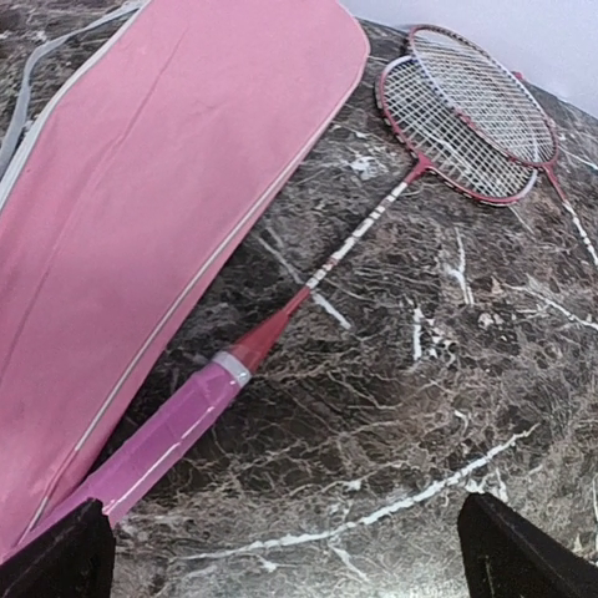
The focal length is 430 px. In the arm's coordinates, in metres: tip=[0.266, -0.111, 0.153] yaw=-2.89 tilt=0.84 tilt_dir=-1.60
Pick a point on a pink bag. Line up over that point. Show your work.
Pink bag: pixel (102, 237)
Where the gripper would land: (212, 490)
Offset right in the picture ≈ -0.076 m
Offset up in the picture ≈ 0.147 m
Picture right, in the arm's axes = (cos(yaw), sin(yaw)) = (cos(-2.89), sin(-2.89)) = (-0.969, -0.249)
Picture up, in the arm's axes = (-sin(yaw), cos(yaw)) = (0.249, -0.969)
Move = offset right * picture right + offset up * picture up = -0.076 * (-0.969, -0.249) + 0.147 * (0.249, -0.969) = (0.110, -0.124) m
New position = tip + move = (0.266, -0.111) + (0.110, -0.124) = (0.376, -0.235) m
Length of the move = sqrt(0.110^2 + (-0.124)^2) = 0.166 m
Lined up before the move (within 0.02 m)? 0.166 >= 0.02, so no
